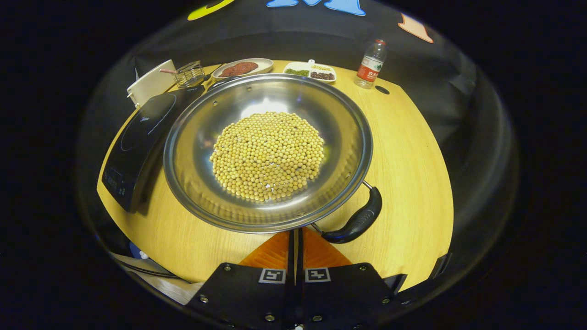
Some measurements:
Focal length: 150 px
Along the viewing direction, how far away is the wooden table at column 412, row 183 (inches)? 8.4
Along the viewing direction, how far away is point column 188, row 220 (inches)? 6.5
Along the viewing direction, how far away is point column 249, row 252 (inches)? 6.1
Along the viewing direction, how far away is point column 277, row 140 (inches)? 8.3
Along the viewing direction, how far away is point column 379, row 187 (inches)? 8.2
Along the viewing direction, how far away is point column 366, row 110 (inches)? 12.1
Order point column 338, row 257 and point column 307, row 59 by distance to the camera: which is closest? point column 338, row 257
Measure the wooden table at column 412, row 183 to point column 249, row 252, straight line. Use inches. 11.9
